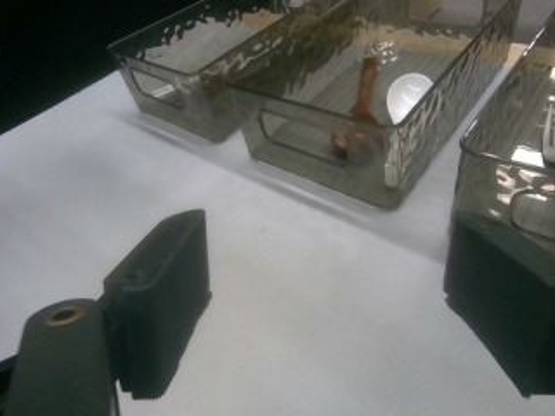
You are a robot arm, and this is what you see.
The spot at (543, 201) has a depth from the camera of 21.9 centimeters.
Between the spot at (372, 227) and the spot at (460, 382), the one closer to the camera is the spot at (460, 382).
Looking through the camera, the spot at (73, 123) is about 46.9 centimeters away.
